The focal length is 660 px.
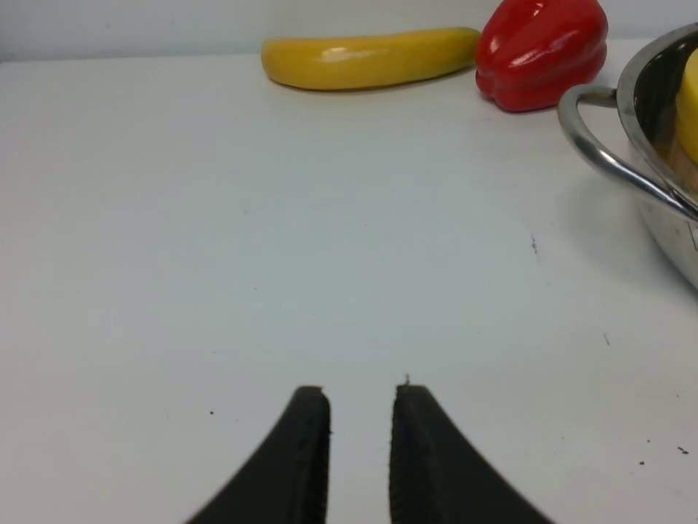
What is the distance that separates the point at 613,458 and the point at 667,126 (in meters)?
0.189

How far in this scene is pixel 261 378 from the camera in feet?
0.926

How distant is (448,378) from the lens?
280mm

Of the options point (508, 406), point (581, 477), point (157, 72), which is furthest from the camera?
point (157, 72)

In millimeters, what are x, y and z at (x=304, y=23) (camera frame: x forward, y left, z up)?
(534, 36, 192)

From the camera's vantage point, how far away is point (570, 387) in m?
0.274

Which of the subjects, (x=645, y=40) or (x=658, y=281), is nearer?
(x=658, y=281)

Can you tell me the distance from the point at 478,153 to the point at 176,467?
10.59 inches

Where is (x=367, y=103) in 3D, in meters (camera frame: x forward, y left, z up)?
(0.471, -0.013, 0.113)

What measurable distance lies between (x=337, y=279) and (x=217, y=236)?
0.076m

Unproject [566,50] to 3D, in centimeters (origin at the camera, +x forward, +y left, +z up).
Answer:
(42.1, -13.8, 13.4)

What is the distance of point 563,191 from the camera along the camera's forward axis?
0.384m

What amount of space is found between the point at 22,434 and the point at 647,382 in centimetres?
25.6

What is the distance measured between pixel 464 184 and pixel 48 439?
0.257 m

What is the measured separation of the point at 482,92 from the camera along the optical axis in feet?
1.515

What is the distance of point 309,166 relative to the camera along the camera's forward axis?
0.410 m

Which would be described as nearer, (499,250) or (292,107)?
(499,250)

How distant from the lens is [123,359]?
29.2 cm

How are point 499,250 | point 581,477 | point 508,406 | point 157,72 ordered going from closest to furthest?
point 581,477
point 508,406
point 499,250
point 157,72

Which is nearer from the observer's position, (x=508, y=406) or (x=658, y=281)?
(x=508, y=406)

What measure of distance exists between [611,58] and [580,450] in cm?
36.5

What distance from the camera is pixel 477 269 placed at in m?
0.333

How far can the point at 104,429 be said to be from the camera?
0.264 metres
